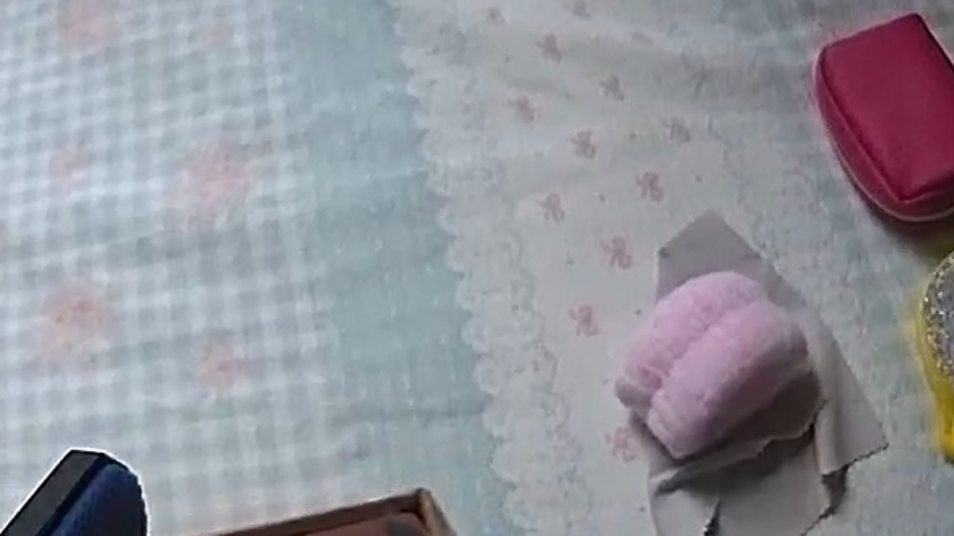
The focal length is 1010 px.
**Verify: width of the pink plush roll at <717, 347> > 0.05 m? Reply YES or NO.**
YES

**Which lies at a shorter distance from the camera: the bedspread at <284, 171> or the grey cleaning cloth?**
the grey cleaning cloth

